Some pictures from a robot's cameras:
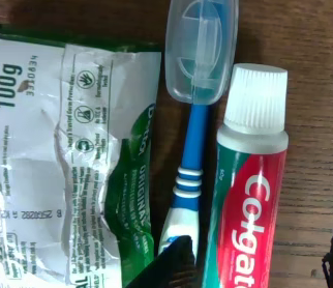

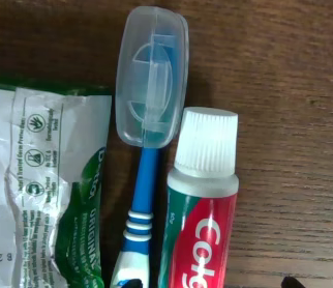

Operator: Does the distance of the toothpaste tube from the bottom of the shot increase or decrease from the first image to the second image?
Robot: Decrease.
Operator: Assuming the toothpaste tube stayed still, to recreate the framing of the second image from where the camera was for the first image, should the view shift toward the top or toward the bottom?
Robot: Toward the top.
